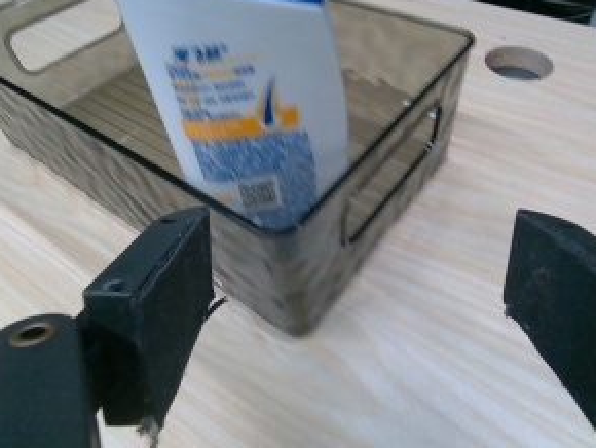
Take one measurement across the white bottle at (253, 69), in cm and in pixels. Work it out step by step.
Real size ≈ 5.4 cm
Edge pixels: (158, 105), (333, 40)
Size in pixels = √((333 − 158)² + (105 − 40)²) = 187 px
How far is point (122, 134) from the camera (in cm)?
30.0
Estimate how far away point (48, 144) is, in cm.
23.9
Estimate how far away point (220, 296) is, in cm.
21.4
